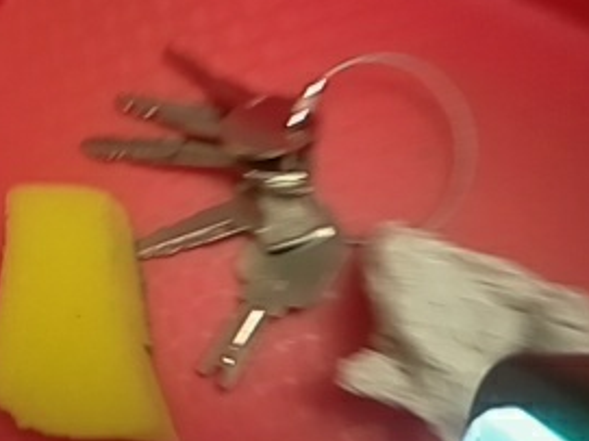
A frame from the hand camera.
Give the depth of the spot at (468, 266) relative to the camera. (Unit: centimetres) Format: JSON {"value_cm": 16.9}
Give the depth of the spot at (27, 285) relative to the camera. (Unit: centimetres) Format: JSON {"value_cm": 16.1}
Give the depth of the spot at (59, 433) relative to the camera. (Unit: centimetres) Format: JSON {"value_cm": 16.0}
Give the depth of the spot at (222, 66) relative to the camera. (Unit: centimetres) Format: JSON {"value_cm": 20.7}
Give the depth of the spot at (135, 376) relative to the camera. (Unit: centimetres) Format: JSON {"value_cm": 16.5}
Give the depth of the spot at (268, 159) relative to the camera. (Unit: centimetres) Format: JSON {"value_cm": 19.7}
